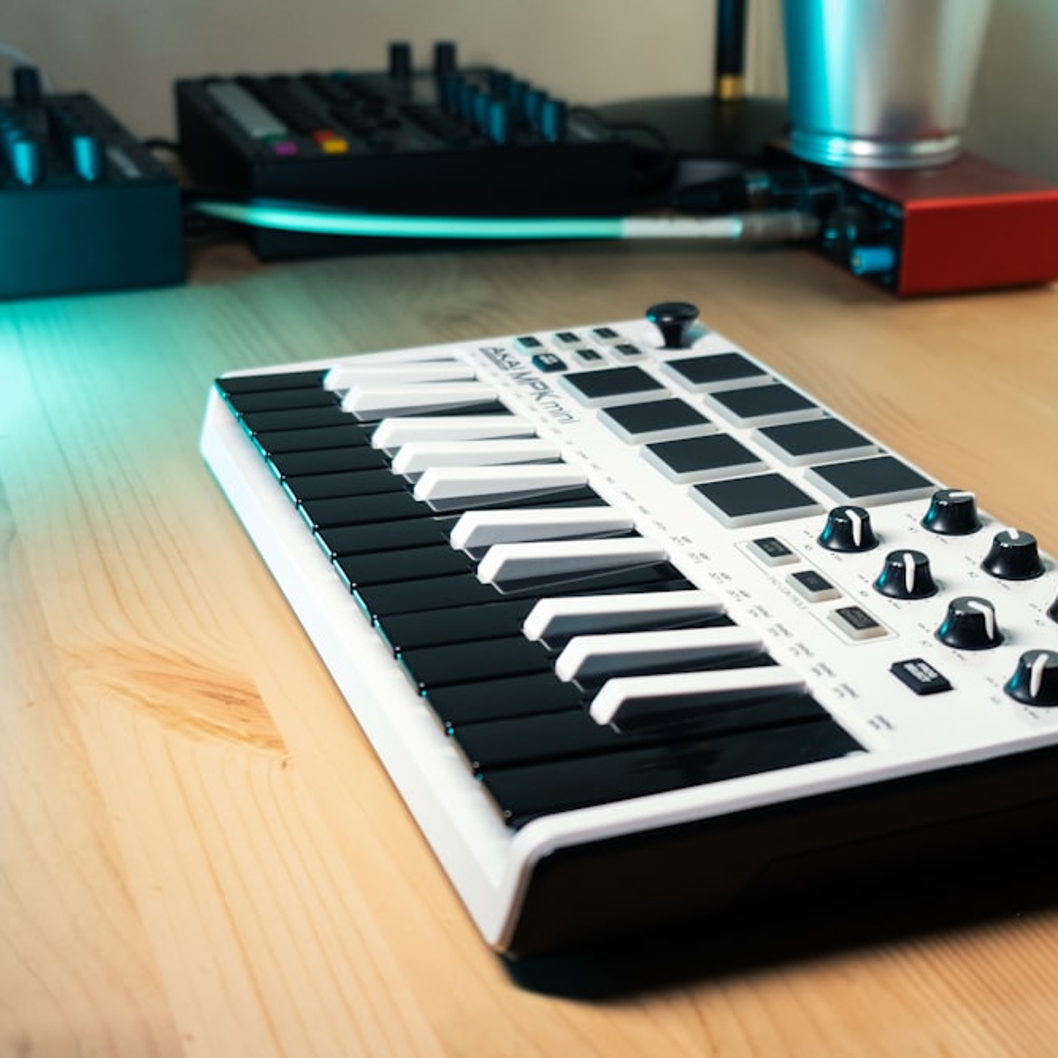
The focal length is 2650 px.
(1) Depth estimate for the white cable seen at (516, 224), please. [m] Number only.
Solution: 1.108
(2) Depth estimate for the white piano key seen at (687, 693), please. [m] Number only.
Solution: 0.622
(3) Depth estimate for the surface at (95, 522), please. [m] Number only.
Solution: 0.814
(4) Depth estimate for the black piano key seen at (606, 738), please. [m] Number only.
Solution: 0.612
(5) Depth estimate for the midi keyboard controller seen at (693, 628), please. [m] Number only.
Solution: 0.665
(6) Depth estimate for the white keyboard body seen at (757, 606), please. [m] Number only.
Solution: 0.674
